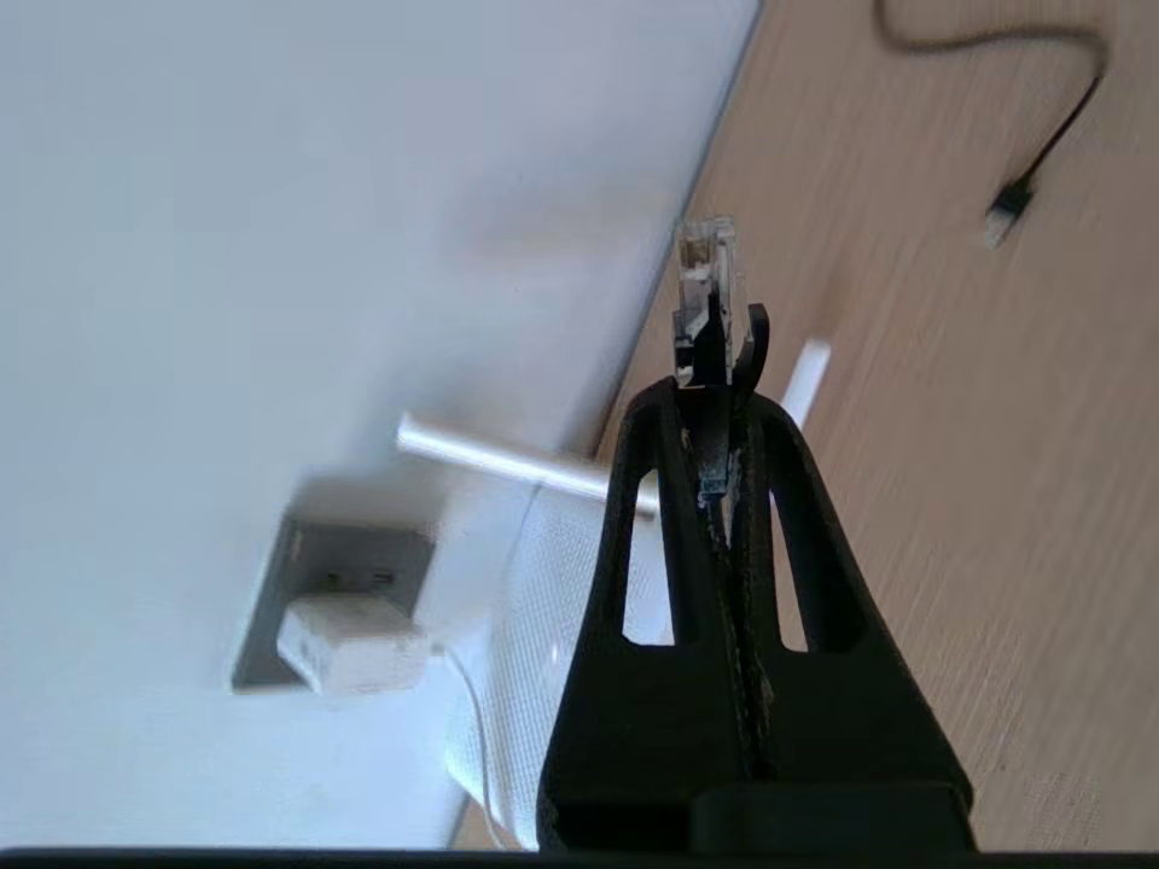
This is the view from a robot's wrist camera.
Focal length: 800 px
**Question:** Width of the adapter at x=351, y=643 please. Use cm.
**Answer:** Close to 4.9 cm.

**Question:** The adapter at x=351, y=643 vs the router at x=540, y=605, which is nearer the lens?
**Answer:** The adapter is nearer the lens.

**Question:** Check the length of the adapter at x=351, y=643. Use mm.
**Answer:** I'd put the adapter at x=351, y=643 at 72 mm.

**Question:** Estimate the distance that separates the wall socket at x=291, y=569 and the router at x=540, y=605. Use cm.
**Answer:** I get 14.3 cm.

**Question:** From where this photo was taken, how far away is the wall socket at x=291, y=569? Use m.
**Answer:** About 0.384 m from the camera.

